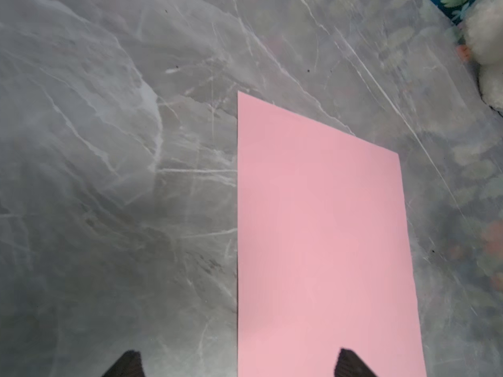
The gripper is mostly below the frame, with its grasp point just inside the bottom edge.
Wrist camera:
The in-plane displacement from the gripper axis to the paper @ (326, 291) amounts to 0.07 metres right and 0.06 metres down.
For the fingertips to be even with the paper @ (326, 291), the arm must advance 0.10 metres.
